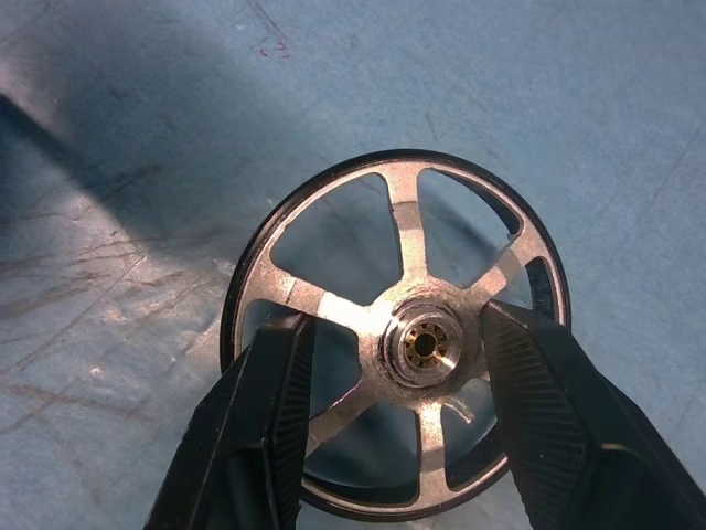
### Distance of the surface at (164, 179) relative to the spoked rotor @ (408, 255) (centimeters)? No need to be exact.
About 8 centimeters

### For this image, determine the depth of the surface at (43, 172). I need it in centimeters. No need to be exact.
About 12 centimeters

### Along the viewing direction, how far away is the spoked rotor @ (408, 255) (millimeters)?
About 96 millimeters

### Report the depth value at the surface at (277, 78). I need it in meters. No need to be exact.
About 0.14 meters

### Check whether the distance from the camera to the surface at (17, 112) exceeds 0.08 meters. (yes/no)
Yes

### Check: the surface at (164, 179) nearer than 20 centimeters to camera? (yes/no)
Yes

